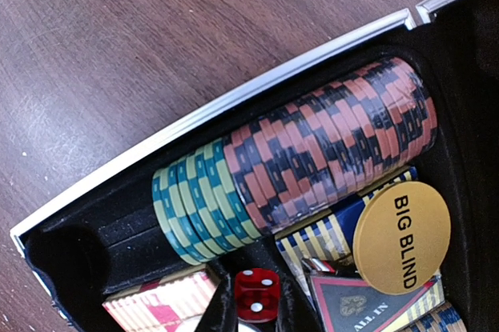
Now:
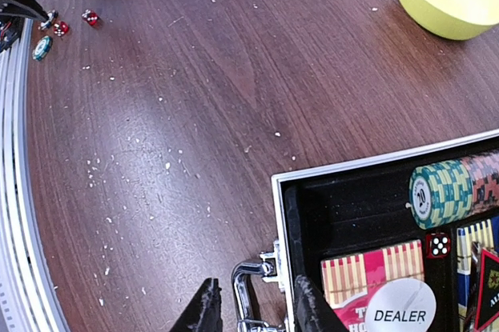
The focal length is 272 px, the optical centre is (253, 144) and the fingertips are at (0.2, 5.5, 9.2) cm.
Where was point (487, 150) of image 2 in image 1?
[295, 97]
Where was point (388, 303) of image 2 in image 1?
out of view
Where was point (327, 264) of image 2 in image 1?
[108, 307]
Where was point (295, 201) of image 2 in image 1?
[31, 259]
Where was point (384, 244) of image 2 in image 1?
[160, 276]
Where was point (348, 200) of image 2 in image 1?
[109, 219]
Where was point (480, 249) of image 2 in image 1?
[313, 272]
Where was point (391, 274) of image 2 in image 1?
[183, 312]
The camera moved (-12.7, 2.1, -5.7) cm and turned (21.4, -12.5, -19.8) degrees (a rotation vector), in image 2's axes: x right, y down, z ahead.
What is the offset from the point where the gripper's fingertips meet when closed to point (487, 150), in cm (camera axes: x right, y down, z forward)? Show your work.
In image 1: (295, 97)
Lens distortion: too large to triangulate
Estimated depth ~ 14.0 cm
Right of the camera ~ 16.3 cm
Down from the camera ~ 0.4 cm
Offset = (right, down, depth) - fingertips = (16.3, 0.4, 14.0) - (0.2, 5.5, 9.2) = (16.1, -5.1, 4.8) cm
Between the fingers? no
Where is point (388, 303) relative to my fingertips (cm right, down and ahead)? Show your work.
In image 1: out of view, so can't triangulate
Estimated depth ~ 12.9 cm
Right of the camera ~ 8.0 cm
Down from the camera ~ 9.5 cm
Offset = (right, down, depth) - fingertips = (8.0, 9.5, 12.9) - (0.2, 5.5, 9.2) = (7.8, 4.0, 3.7) cm
Between the fingers? no
